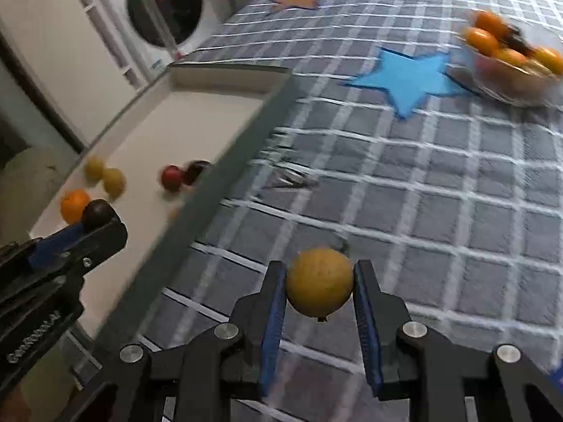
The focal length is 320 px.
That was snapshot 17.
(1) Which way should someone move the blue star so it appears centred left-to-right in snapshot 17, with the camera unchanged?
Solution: left
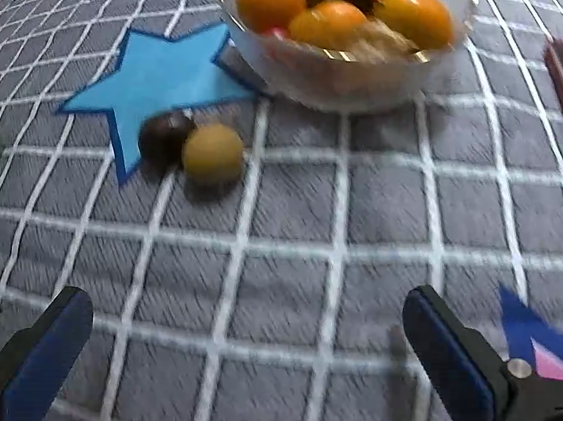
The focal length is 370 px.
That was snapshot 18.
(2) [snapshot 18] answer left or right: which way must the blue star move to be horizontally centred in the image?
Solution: right
